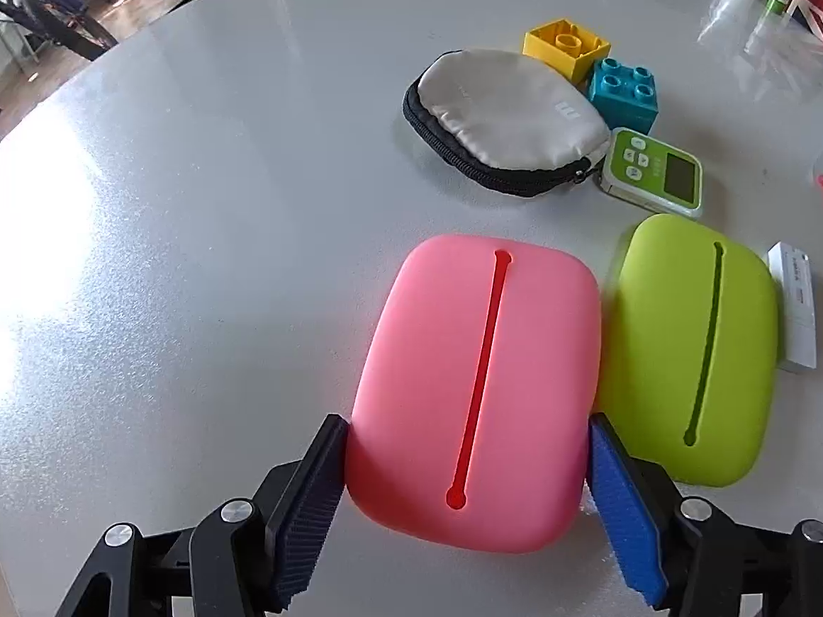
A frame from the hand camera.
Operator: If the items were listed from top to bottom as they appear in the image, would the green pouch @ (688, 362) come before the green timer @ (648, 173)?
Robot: No
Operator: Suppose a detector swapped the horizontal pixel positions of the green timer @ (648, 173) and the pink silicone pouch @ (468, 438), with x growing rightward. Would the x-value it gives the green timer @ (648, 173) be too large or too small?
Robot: Too small
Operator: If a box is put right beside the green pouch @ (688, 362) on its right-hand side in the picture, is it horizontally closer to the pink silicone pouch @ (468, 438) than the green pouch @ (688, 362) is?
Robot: No
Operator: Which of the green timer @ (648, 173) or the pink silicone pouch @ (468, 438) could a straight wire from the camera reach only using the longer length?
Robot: The green timer
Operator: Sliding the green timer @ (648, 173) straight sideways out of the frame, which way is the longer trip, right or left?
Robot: Left
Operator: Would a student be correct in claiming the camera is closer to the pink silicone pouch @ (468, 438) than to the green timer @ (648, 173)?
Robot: Yes
